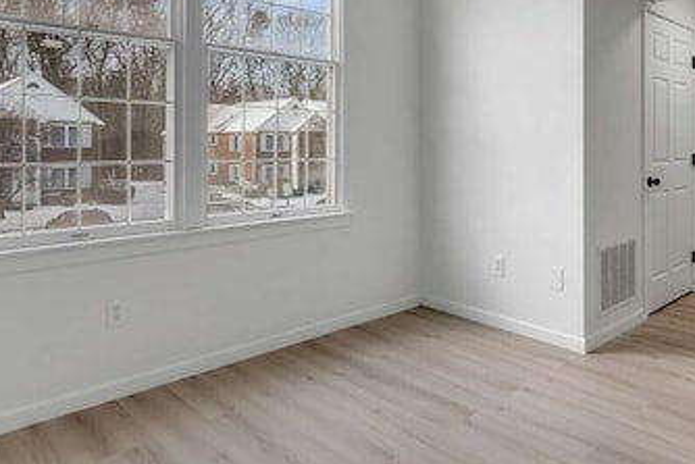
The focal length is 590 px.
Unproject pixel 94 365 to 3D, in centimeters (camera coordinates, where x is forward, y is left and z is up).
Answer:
(299, 120, -62)

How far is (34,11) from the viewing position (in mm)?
2666

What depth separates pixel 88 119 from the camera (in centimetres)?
287

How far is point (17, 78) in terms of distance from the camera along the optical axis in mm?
2656

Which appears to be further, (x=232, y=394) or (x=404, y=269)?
(x=404, y=269)

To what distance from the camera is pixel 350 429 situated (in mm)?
2708

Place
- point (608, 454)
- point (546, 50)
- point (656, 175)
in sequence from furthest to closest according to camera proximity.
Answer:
point (656, 175) → point (546, 50) → point (608, 454)

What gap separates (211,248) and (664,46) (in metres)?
3.47

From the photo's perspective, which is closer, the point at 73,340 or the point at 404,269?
the point at 73,340

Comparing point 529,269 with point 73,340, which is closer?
point 73,340

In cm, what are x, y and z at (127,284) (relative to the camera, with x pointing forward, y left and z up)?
(304, 108, -24)

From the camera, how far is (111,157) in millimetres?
2962

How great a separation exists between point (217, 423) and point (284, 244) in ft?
3.86

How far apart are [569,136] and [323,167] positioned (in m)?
1.58

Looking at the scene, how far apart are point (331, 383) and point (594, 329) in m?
1.63

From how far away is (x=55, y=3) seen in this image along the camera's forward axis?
2720 mm

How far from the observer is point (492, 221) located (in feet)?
12.9

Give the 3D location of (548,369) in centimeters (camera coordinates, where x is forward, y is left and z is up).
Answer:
(330, -112, -74)

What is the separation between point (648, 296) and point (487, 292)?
1.16 m

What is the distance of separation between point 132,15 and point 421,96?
7.02ft

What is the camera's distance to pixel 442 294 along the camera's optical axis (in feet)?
14.3

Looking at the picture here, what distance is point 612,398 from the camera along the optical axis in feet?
9.58

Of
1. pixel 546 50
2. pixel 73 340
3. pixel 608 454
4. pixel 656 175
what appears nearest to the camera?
pixel 608 454
